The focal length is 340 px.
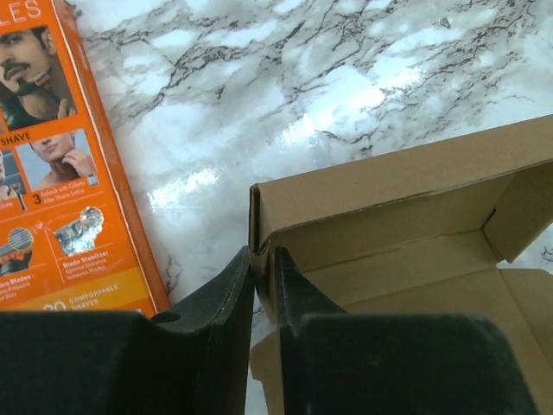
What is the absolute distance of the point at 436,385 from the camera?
0.097 feet

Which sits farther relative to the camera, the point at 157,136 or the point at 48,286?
the point at 157,136

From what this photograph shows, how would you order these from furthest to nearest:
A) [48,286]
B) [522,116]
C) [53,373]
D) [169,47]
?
[522,116] > [169,47] > [48,286] > [53,373]

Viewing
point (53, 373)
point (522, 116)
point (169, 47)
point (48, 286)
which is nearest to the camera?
point (53, 373)

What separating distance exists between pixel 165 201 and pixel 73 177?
0.145 ft

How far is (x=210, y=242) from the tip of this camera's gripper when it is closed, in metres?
0.045

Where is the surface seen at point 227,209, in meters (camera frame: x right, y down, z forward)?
(-0.028, -0.001, 0.182)

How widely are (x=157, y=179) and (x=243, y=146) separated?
1.90 inches

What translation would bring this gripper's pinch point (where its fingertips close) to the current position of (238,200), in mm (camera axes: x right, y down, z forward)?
(-16, -25, 34)

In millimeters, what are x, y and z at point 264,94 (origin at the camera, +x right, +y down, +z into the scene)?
(-8, -63, 181)

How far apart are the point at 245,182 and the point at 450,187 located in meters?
0.106

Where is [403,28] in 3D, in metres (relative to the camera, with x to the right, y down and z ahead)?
(0.069, -0.102, 0.186)

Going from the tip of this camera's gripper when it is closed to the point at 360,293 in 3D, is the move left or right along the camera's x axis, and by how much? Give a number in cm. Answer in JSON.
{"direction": "right", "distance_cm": 5.0}

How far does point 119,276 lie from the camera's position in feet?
0.508

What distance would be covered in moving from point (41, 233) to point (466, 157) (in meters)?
0.175

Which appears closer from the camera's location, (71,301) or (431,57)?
(71,301)

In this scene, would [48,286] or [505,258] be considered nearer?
[48,286]

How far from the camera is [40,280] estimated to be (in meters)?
0.151

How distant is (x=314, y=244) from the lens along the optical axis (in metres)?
0.167

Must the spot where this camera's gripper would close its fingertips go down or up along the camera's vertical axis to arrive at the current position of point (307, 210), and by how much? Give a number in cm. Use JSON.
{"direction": "up", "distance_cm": 1.9}

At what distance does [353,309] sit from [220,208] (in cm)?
8.8

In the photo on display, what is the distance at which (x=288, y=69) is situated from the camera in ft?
0.596

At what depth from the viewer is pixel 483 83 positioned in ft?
0.631

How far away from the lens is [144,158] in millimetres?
177

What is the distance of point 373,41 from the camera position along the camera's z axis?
0.608ft

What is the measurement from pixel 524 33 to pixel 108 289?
26.3 cm

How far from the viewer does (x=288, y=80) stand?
18.2cm
